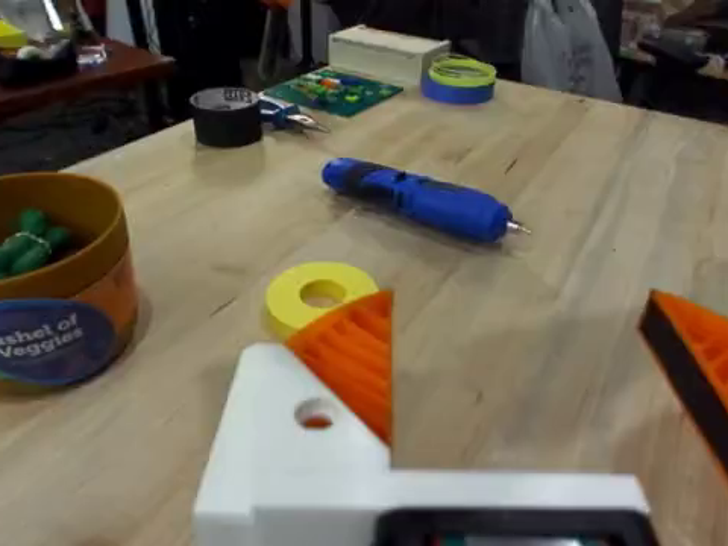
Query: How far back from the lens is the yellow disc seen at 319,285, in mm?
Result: Roughly 450 mm.
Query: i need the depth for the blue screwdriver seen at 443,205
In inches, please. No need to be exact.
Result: I'd estimate 21 in.
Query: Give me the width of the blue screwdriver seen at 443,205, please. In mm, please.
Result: roughly 43 mm
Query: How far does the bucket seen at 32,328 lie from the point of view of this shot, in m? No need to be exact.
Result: About 0.32 m from the camera.
